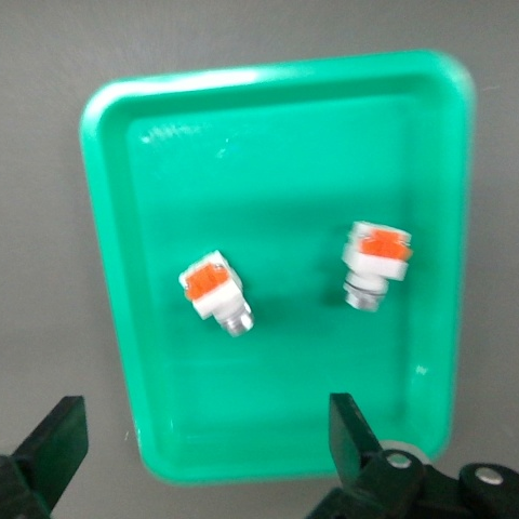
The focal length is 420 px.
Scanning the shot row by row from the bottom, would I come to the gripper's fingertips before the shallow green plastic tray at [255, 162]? Yes.
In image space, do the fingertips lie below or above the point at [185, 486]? Above.
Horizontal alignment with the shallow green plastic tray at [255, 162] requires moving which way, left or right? Right.
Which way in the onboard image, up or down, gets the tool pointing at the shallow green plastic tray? Up.
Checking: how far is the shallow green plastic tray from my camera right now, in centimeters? 31.4 cm.
